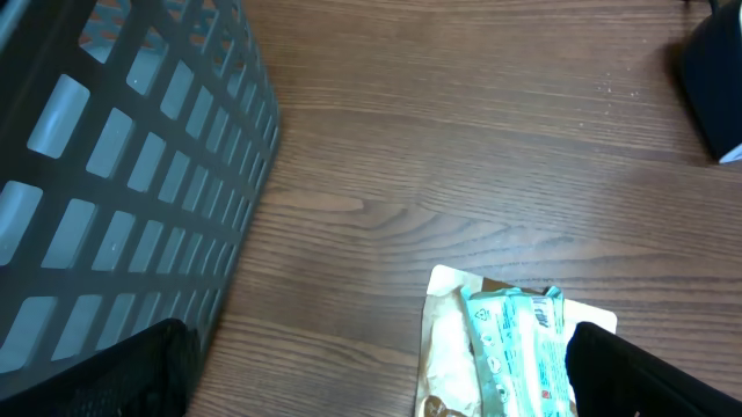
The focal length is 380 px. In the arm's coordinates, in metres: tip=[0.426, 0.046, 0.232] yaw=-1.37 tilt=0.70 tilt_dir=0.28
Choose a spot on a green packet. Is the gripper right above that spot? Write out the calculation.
Green packet: pixel (516, 319)
Spot straight below the gripper: (388, 315)
Gap right in the picture ≈ 0.099 m
Gap up in the picture ≈ -0.001 m
Picture right, in the arm's axes = (cos(yaw), sin(yaw)) = (cos(-1.37), sin(-1.37)) = (0.199, -0.980)
Picture up, in the arm's axes = (-sin(yaw), cos(yaw)) = (0.980, 0.199)
Move = gap right × picture right + gap up × picture up = 0.099 × (0.199, -0.980) + (-0.001) × (0.980, 0.199) = (0.019, -0.097) m
Goal = tip + move = (0.426, 0.046) + (0.019, -0.097) = (0.445, -0.051) m
Distance to move = √(0.019² + (-0.097)²) = 0.099 m
Lined up (within 0.02 m)? 0.099 ≥ 0.02, so no
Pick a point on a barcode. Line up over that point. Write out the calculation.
Barcode: pixel (539, 301)
Spot straight below the gripper: (388, 315)
Gap right in the picture ≈ 0.120 m
Gap up in the picture ≈ 0.012 m
Picture right, in the arm's axes = (cos(yaw), sin(yaw)) = (cos(-1.37), sin(-1.37)) = (0.199, -0.980)
Picture up, in the arm's axes = (-sin(yaw), cos(yaw)) = (0.980, 0.199)
Move = gap right × picture right + gap up × picture up = 0.120 × (0.199, -0.980) + 0.012 × (0.980, 0.199) = (0.036, -0.115) m
Goal = tip + move = (0.426, 0.046) + (0.036, -0.115) = (0.462, -0.069) m
Distance to move = √(0.036² + (-0.115)²) = 0.121 m
Lined up before the move (within 0.02 m)? 0.121 ≥ 0.02, so no
